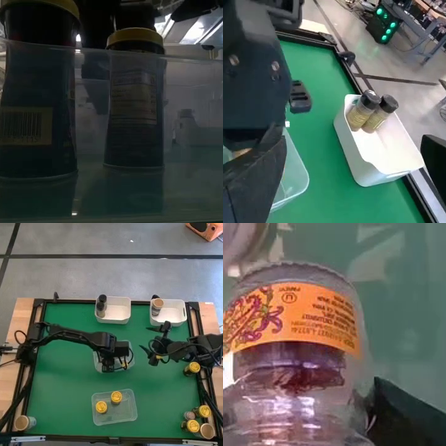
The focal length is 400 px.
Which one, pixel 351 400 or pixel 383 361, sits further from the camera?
pixel 383 361

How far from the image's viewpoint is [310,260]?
0.491 feet

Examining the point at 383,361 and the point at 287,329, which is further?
the point at 383,361

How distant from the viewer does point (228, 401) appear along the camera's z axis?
81 millimetres

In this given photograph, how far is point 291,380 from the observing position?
81 millimetres

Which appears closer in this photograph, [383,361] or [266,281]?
[266,281]

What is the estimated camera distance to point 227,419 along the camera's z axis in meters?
0.080

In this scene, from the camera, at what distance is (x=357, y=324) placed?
101mm

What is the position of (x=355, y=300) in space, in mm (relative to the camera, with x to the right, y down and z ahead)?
(5, -9, 105)

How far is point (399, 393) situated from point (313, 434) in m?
0.031

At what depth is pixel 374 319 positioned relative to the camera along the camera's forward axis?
0.158m

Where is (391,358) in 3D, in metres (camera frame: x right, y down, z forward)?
(0.021, 0.009, 0.162)

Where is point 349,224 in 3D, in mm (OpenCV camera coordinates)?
(5, -40, 148)

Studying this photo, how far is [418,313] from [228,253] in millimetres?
85

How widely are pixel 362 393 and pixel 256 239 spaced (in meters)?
0.063

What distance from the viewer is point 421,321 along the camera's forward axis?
0.160 metres

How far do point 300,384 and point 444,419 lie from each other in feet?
0.097

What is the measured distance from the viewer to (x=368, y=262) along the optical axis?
0.153 meters

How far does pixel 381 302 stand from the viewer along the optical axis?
6.17 inches

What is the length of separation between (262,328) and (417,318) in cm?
8.6
